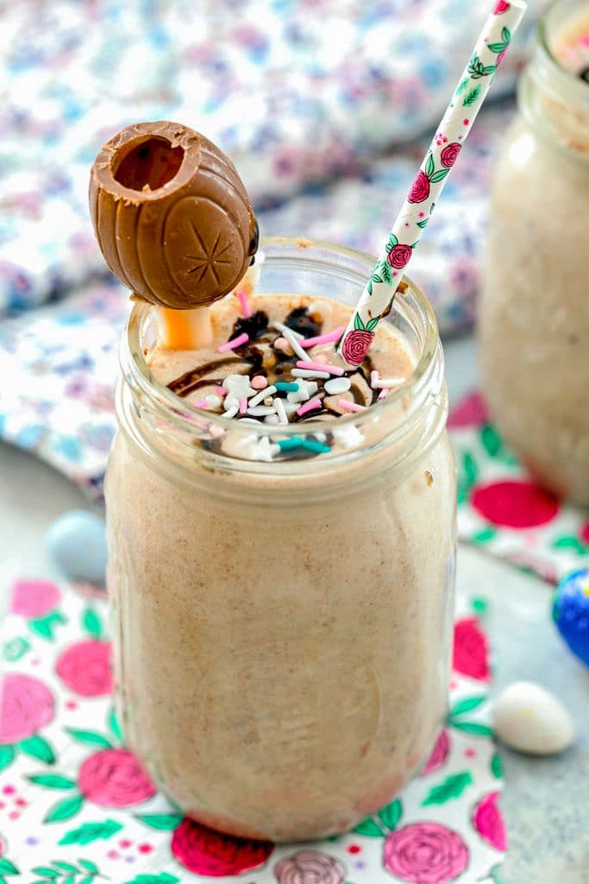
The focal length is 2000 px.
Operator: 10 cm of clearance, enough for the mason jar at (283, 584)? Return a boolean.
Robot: True
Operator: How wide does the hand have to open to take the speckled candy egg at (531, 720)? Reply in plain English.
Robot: Roughly 1.6 cm.
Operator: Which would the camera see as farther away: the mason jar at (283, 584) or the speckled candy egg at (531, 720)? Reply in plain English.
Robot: That would be the speckled candy egg.
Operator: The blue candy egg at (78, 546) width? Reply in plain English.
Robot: Close to 1.6 cm.
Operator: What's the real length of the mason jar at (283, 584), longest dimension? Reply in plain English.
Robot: 13.1 cm.
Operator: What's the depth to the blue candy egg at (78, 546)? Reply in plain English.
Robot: Estimated at 55.0 cm.
